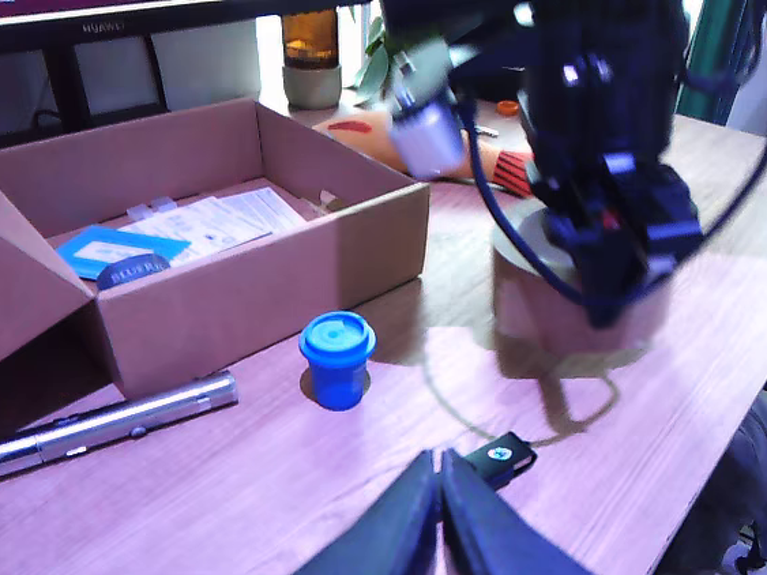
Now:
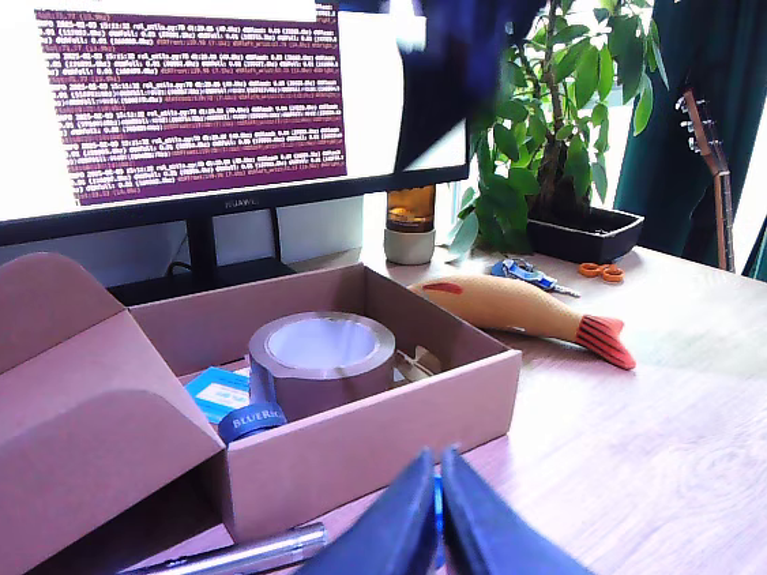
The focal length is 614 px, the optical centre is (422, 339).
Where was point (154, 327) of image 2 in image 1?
[7, 179]
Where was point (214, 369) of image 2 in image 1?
[94, 228]
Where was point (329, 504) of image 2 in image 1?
[235, 354]
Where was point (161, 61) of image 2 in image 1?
out of view
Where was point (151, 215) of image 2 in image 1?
out of view
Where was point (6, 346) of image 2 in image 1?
out of view
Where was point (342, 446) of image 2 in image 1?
[237, 292]
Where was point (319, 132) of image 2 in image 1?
out of view
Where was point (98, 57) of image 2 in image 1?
out of view
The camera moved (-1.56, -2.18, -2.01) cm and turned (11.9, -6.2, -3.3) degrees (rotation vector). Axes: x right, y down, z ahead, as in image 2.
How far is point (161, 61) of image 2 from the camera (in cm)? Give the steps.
In image 1: out of view, so can't triangulate
Depth by eye ≈ 45.9 cm
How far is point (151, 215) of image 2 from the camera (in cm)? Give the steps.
In image 1: out of view, so can't triangulate
Depth by eye ≈ 49.3 cm
